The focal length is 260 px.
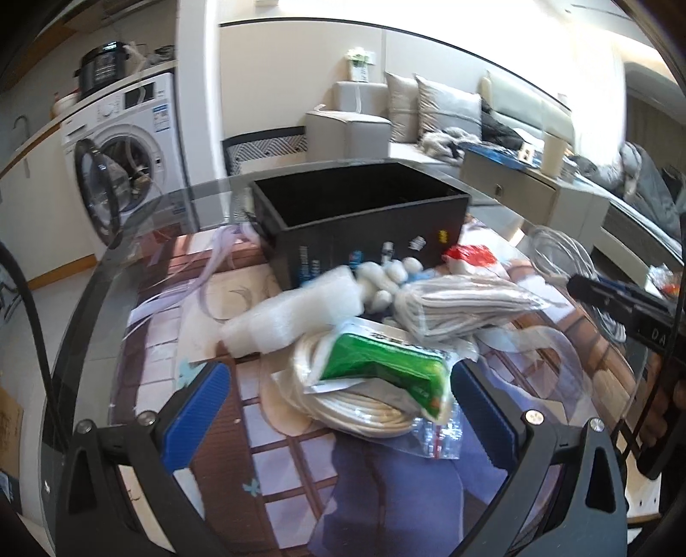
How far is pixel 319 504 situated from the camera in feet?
0.32

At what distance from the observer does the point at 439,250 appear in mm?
234

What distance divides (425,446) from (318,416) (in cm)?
6.2

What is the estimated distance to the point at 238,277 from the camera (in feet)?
0.77

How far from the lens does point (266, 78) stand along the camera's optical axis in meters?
1.15

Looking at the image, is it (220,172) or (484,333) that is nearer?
(484,333)

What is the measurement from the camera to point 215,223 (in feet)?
1.08

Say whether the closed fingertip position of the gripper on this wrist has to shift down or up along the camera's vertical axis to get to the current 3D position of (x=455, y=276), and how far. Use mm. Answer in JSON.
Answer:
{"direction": "up", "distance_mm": 41}

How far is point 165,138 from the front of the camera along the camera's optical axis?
0.77 metres

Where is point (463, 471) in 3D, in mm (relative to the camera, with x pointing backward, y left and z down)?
(-107, -68, 103)

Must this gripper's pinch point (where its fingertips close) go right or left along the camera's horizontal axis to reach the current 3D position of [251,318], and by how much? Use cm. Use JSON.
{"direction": "left", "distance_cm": 5.0}

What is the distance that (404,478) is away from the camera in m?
0.11

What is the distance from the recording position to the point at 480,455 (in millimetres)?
112

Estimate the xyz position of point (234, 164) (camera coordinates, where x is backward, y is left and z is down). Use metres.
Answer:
(-1.411, 0.660, -0.743)

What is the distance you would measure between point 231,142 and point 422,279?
157.7 centimetres

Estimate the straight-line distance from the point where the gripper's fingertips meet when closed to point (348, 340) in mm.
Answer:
14

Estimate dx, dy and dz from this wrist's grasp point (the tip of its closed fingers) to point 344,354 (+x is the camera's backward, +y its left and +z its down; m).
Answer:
(-0.001, -0.002, 0.001)

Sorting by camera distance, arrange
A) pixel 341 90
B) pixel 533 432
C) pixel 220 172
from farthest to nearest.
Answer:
pixel 341 90
pixel 220 172
pixel 533 432

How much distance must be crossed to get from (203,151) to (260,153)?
59.1cm

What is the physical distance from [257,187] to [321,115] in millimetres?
1142

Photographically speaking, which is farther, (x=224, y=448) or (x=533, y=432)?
(x=224, y=448)

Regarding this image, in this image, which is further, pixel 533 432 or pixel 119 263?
pixel 119 263

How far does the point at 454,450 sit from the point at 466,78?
7.594 ft

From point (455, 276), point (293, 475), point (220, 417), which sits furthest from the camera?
point (455, 276)

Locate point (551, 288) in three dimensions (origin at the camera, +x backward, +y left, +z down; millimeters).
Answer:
(-226, -235, 5)

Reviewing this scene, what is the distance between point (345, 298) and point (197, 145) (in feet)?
3.67

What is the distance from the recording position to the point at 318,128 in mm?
1164
